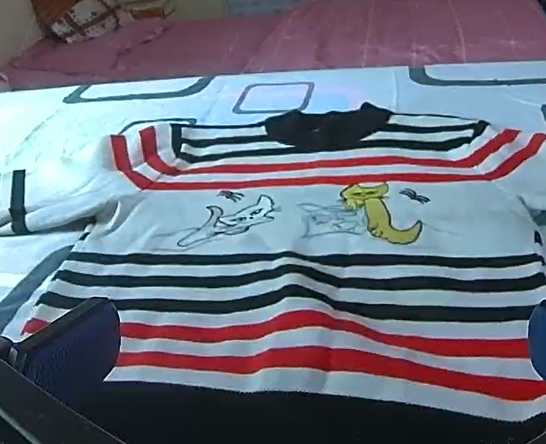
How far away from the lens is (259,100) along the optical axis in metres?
0.859

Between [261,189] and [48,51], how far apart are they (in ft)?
5.729

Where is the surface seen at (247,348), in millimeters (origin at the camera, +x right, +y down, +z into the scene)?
(-19, 91, 438)

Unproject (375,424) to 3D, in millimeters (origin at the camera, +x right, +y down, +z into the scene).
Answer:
(61, 126, 366)

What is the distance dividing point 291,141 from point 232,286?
0.904 ft

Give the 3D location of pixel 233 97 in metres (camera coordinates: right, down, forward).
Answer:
(-0.058, -0.177, 0.879)

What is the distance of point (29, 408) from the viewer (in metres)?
0.075

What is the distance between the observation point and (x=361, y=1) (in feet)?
7.239

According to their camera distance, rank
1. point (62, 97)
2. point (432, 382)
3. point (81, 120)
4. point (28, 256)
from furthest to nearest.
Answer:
1. point (62, 97)
2. point (81, 120)
3. point (28, 256)
4. point (432, 382)

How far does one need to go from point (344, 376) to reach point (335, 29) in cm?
167.3

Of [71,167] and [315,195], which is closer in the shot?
[315,195]

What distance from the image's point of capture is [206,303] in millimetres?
493

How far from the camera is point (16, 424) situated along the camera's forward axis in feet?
0.231

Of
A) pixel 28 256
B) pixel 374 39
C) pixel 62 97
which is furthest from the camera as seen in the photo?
pixel 374 39

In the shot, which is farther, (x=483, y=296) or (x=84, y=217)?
(x=84, y=217)

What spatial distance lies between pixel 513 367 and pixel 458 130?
371 mm

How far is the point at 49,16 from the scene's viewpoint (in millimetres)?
2136

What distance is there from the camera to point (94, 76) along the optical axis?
1.932 meters

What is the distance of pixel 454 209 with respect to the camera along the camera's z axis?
1.842 feet

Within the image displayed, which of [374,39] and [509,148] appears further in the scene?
[374,39]

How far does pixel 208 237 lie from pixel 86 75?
1526 millimetres

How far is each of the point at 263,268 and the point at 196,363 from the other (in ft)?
0.373

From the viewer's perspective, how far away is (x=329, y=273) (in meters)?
0.502
